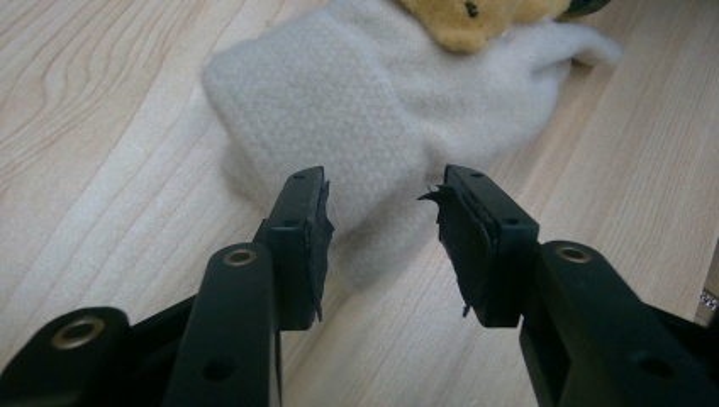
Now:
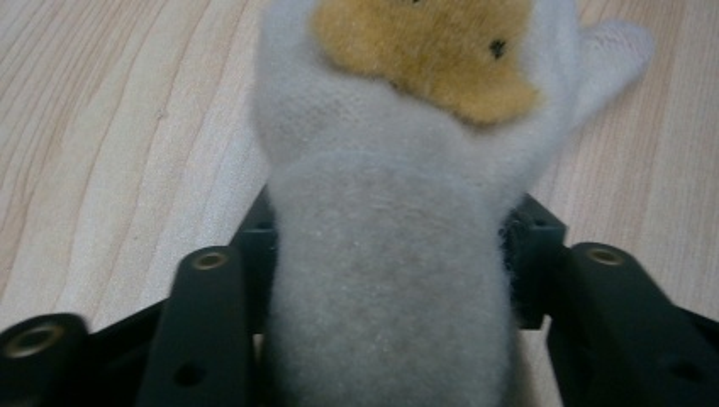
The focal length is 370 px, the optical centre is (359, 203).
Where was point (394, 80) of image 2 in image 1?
[439, 40]
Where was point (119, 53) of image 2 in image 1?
out of view
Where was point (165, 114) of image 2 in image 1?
[271, 25]
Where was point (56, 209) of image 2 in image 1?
[184, 63]
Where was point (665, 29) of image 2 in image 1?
[603, 73]
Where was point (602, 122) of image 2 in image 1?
[552, 116]
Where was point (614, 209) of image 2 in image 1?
[545, 167]
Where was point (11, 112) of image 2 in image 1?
out of view
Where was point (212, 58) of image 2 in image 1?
out of view
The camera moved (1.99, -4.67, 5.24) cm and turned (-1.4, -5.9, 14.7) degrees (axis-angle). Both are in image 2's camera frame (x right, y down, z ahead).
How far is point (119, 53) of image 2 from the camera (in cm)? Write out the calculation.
In image 1: out of view, so can't triangulate
Estimated depth ≈ 12.6 cm
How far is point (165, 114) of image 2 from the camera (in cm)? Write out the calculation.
In image 1: (271, 25)
Lens distortion: small
Corrected for the turn = (271, 25) rotated by (1.4, 5.9, -14.7) degrees = (267, 42)
Disparity in x = 267 - 165 = 102 px
Pixels from centre = 267 - 359 = -92 px
Depth = (focal length × move right - pixels from centre × move ahead) / disparity = (370 × 1.99 - (-92) × 5.24) / 102 = (736.3 - (-482.08)) / 102 = 1218.38 / 102 = 11.9 cm
